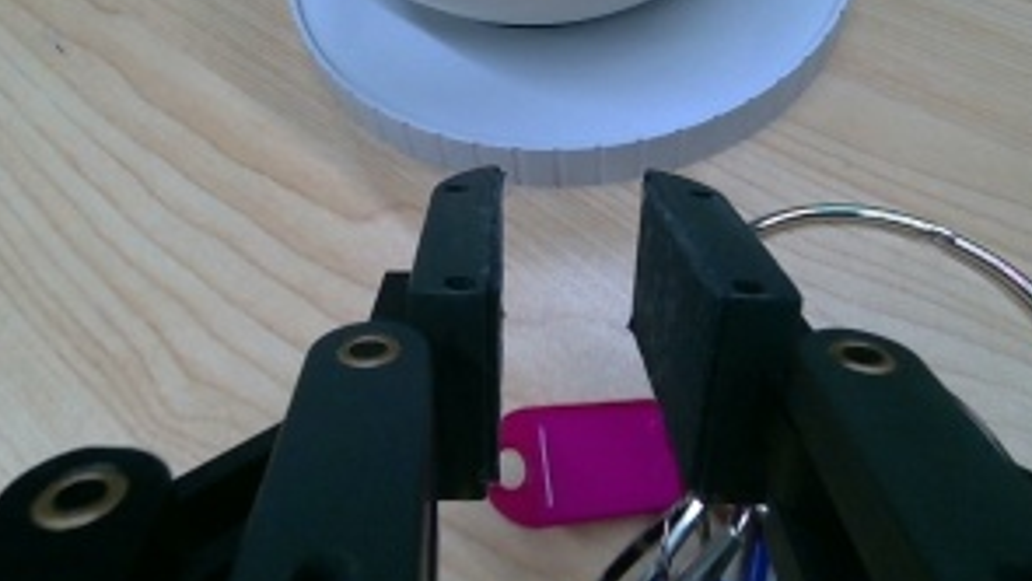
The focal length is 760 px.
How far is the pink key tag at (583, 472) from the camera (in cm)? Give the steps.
Real span ≈ 2.1 cm
Endpoints: (575, 406), (589, 520)
Apparent span = √((589 − 575)² + (520 − 406)²) = 115 px
Depth = focal length × real span / apparent span = 760 × 2.1 / 115 = 13.9 cm
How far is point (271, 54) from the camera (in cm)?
23.3
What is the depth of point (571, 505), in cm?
14.0
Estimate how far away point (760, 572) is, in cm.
13.9
